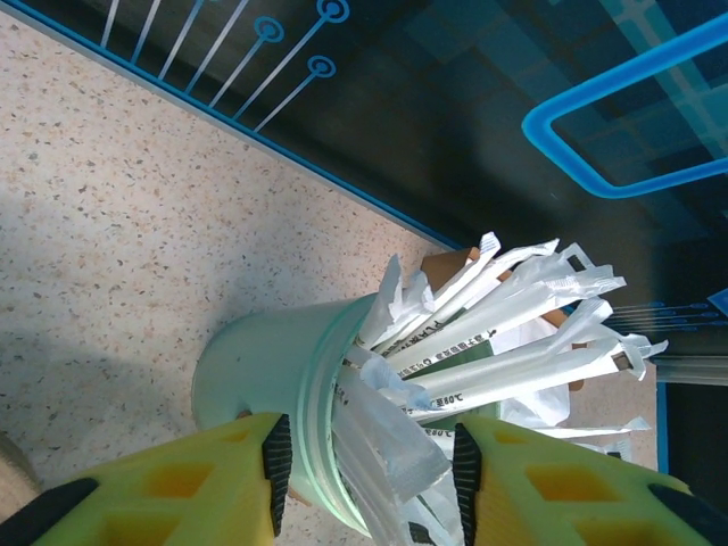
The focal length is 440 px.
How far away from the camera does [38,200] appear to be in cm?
24.4

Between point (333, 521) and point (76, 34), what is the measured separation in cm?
37.1

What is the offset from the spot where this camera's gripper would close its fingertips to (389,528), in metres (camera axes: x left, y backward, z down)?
(-0.006, -0.036, 0.041)

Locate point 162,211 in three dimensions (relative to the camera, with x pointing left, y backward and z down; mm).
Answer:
(130, -284, -40)

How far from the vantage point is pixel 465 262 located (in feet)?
1.220

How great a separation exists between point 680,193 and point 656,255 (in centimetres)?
11.4

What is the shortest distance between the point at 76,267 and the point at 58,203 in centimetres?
3.8

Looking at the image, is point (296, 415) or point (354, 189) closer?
point (296, 415)

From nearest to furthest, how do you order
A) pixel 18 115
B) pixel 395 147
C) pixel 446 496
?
pixel 446 496 → pixel 18 115 → pixel 395 147

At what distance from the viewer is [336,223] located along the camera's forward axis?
368 millimetres

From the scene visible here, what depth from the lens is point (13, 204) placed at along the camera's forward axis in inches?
9.32

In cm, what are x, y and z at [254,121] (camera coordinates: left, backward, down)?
(8.3, -33.5, -11.5)

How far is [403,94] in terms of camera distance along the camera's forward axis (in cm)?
28.5

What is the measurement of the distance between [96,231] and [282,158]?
144mm

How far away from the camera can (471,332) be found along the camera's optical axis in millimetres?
191

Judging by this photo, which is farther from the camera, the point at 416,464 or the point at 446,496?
the point at 446,496

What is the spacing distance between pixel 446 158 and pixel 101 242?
24.4 cm

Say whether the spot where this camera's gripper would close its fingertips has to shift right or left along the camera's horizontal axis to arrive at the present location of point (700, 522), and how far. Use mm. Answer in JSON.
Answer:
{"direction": "right", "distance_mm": 40}

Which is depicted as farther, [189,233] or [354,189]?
[354,189]

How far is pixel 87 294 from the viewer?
0.252m

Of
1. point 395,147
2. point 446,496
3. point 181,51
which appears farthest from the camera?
point 395,147

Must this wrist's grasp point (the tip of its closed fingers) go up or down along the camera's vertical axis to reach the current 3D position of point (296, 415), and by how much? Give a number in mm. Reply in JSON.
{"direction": "down", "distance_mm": 22}

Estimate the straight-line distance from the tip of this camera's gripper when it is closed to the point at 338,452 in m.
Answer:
0.072

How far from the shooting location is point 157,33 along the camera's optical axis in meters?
0.270

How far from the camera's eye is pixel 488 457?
69 millimetres

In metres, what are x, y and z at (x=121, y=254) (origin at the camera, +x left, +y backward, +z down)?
(0.147, -0.265, -0.011)

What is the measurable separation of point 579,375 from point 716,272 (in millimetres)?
375
